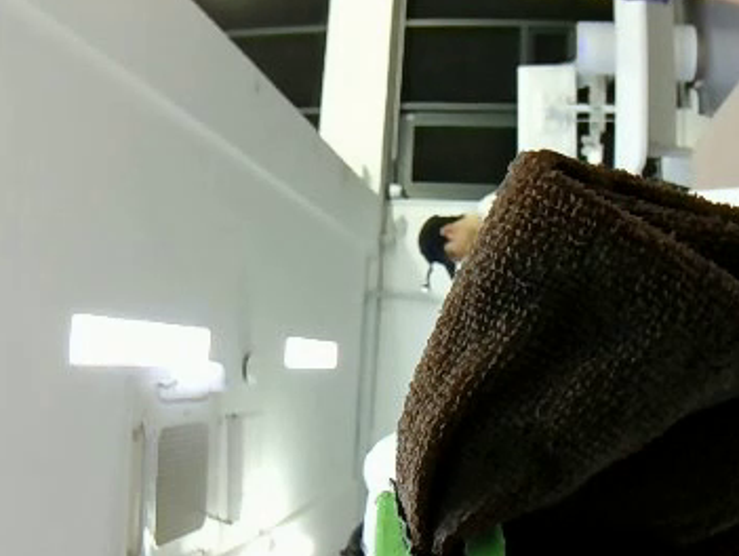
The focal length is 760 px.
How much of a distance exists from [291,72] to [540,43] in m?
2.227

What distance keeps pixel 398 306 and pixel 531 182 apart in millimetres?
6161

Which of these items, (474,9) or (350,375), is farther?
(474,9)

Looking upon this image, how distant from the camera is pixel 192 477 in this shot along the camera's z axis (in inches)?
129.30

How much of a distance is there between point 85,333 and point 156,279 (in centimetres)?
52.8

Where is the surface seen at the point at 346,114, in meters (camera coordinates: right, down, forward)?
(-0.199, -1.357, 6.331)

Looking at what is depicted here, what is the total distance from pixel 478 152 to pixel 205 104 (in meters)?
3.659

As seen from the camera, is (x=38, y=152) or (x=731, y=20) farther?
(x=731, y=20)

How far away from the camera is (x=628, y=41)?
2030 mm

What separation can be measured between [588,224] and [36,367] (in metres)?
2.442

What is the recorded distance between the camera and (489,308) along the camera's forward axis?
0.357 ft

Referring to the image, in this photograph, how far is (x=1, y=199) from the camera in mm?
2103

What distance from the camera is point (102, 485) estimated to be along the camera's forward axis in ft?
8.517

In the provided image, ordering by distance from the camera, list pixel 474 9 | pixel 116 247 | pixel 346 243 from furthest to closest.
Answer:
pixel 474 9, pixel 346 243, pixel 116 247

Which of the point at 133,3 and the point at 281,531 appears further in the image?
the point at 281,531

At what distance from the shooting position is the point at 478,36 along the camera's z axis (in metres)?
6.729

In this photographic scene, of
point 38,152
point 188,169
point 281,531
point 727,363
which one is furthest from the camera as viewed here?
point 281,531

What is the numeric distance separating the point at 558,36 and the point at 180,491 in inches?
206.86

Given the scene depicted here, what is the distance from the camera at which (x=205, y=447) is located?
11.240 ft

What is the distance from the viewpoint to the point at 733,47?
12.317 feet

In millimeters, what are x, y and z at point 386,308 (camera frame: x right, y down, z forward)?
(136, 247, 6285)

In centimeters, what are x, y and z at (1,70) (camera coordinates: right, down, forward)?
(-109.4, -61.7, 205.6)

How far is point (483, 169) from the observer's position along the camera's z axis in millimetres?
6587
